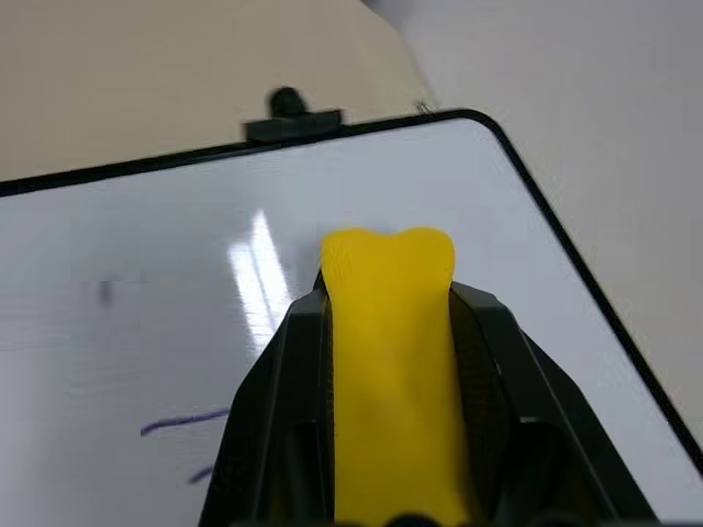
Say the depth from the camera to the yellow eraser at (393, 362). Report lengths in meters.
0.089 metres

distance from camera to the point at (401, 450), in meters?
0.080 metres

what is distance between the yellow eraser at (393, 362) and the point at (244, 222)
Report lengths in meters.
0.054 metres

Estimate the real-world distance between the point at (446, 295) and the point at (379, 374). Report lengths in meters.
0.024 metres

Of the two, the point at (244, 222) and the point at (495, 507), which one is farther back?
The point at (244, 222)

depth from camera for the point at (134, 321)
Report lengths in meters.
0.101 metres

